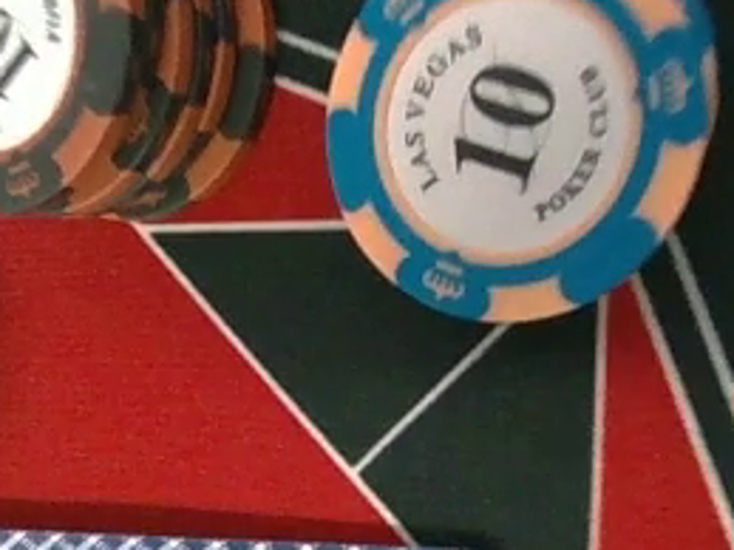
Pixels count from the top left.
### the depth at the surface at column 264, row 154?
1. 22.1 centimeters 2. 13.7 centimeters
2

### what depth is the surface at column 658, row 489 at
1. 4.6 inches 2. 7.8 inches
1

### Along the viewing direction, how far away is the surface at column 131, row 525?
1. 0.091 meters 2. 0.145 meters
2

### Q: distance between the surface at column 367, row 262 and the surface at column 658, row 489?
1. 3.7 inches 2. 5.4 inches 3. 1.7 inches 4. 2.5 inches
3

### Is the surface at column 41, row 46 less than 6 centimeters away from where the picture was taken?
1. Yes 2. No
2

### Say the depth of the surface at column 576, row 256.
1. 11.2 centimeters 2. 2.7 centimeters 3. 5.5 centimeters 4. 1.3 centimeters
1

